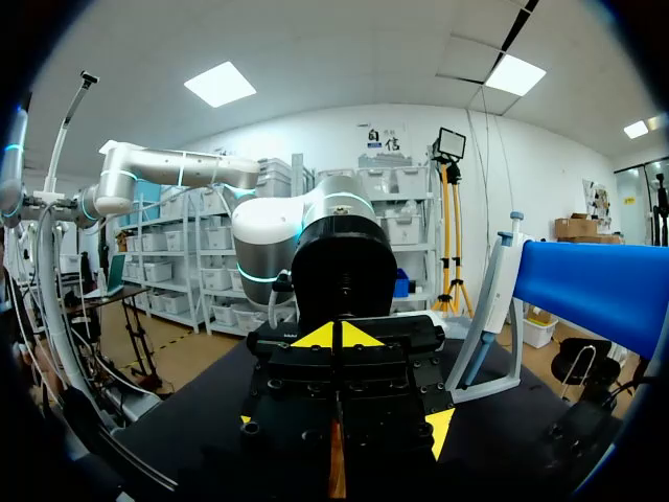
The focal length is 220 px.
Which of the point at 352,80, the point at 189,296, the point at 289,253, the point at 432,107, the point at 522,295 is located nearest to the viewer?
the point at 522,295

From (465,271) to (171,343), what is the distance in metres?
3.33

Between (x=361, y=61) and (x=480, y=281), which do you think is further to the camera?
(x=480, y=281)

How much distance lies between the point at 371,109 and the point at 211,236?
2326mm

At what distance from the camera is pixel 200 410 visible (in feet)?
0.78

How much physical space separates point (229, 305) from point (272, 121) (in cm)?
231.5

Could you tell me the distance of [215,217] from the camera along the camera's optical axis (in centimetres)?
241.9

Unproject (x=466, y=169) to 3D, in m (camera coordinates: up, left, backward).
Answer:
(0.862, -1.476, -2.144)

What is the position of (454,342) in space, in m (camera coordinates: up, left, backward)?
(-0.252, -0.296, -0.472)

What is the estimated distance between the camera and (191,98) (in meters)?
1.63

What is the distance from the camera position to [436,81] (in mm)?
1676

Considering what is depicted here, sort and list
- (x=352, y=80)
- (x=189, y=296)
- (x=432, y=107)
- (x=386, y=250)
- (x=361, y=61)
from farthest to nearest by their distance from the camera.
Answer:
1. (x=432, y=107)
2. (x=189, y=296)
3. (x=352, y=80)
4. (x=361, y=61)
5. (x=386, y=250)

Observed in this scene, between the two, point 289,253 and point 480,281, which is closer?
point 289,253

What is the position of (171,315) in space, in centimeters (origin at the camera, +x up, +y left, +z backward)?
(-92.1, 217.3, -215.2)

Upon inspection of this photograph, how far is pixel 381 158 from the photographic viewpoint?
2270 mm

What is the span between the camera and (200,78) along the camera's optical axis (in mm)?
1336

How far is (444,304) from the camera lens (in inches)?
61.60

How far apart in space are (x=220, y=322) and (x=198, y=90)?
8.297 ft

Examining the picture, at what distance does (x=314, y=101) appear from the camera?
7.199ft

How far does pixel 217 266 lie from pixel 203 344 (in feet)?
3.27

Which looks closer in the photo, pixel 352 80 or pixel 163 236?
pixel 352 80

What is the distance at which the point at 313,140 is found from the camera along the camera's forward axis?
237.1 centimetres

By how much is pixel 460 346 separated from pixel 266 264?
48.7 cm
